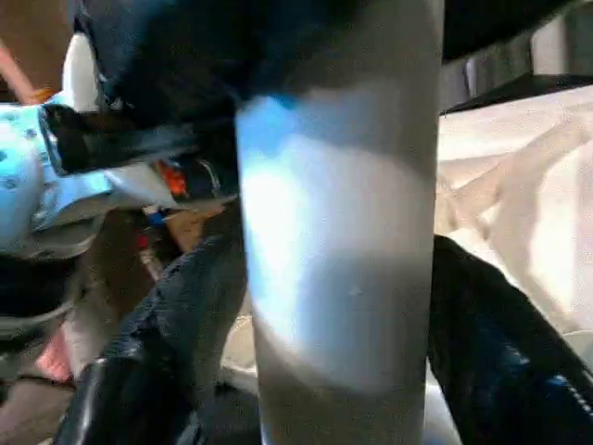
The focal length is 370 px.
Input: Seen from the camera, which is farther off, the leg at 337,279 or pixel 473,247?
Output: pixel 473,247
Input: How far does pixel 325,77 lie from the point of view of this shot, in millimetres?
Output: around 60 millimetres
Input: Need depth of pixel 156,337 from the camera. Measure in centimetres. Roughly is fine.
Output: around 7 centimetres
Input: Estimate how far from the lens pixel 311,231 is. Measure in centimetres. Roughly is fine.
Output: around 7 centimetres
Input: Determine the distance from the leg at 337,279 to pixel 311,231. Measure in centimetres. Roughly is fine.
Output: around 1 centimetre
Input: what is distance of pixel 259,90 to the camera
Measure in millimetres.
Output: around 66 millimetres
